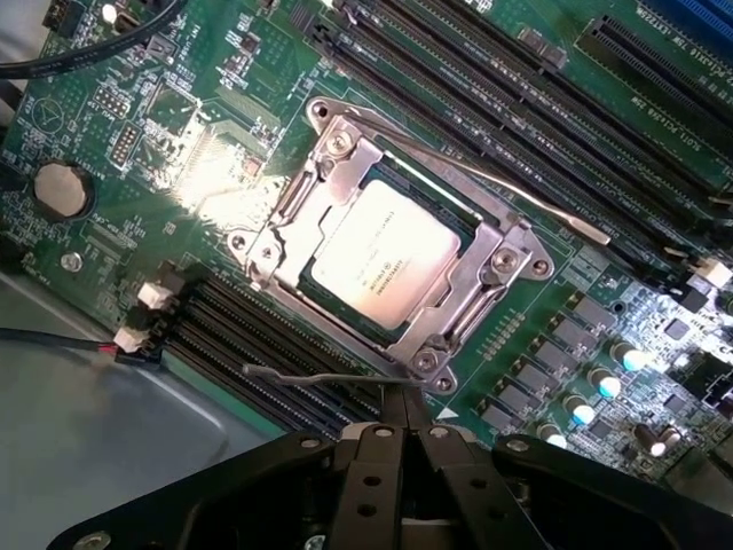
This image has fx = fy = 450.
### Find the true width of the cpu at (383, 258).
Roughly 3.7 centimeters.

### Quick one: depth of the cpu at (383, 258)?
Roughly 15.4 centimeters.

